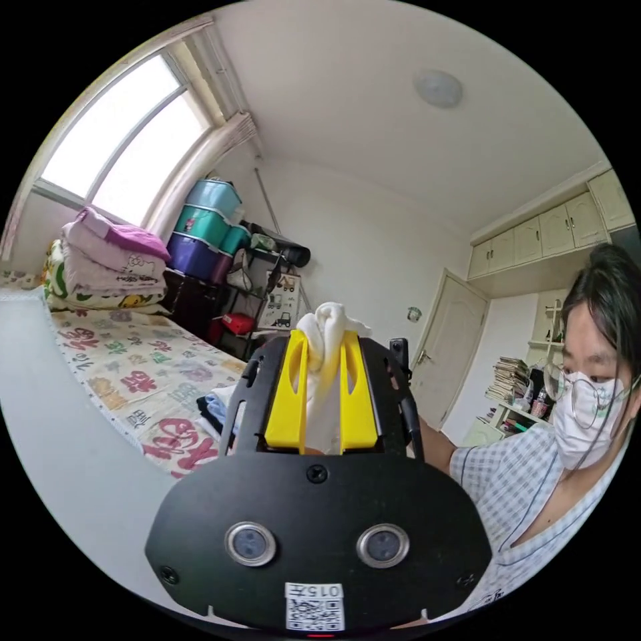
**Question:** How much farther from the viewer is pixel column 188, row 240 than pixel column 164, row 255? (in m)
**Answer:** 0.49

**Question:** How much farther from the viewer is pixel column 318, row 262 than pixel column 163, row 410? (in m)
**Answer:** 2.26

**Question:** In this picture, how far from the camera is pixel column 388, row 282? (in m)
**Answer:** 2.82

